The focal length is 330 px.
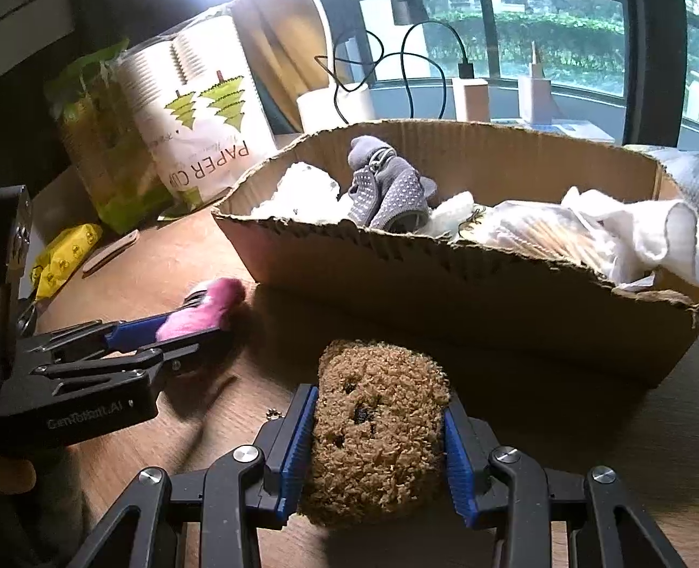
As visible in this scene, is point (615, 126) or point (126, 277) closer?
point (126, 277)

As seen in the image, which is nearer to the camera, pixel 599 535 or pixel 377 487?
pixel 599 535

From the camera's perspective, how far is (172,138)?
0.301m

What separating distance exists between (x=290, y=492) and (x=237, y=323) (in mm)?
152

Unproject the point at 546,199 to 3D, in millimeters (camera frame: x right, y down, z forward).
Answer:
(130, -59, 189)

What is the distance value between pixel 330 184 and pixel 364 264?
0.095m

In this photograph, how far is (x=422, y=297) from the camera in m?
0.141

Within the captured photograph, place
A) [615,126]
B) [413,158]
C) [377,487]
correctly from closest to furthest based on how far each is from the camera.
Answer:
[377,487] < [413,158] < [615,126]

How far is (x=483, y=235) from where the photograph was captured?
15.0 cm

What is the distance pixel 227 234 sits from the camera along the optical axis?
19.1 centimetres

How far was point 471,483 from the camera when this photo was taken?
6.6 cm

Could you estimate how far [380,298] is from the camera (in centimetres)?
16.0

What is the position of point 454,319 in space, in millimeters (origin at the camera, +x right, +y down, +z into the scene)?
(47, 15, 143)

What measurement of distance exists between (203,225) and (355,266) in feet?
0.826

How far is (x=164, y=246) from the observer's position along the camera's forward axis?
0.324m

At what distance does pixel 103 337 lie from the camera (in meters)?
0.166

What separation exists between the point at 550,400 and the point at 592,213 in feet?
0.281

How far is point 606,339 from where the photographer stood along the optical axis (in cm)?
9.9

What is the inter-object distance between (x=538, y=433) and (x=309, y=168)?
205 mm

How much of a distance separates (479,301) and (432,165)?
0.456 ft

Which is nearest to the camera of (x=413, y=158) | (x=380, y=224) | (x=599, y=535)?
(x=599, y=535)

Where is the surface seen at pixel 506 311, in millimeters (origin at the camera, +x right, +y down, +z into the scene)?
(61, 10, 119)

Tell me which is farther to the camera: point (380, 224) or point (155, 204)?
point (155, 204)
